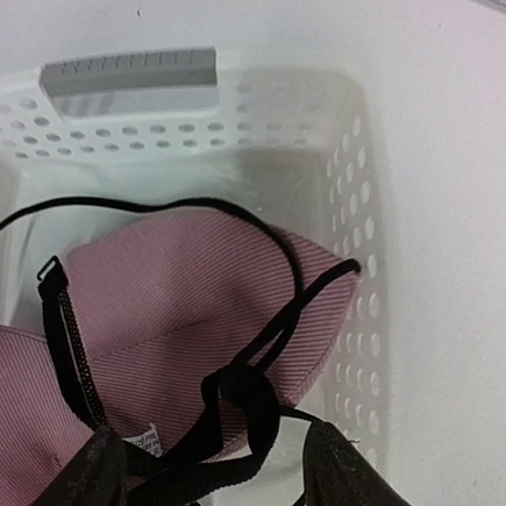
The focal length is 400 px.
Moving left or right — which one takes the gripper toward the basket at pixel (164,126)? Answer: left
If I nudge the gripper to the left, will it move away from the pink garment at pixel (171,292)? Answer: No
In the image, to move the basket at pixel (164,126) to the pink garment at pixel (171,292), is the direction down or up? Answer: down
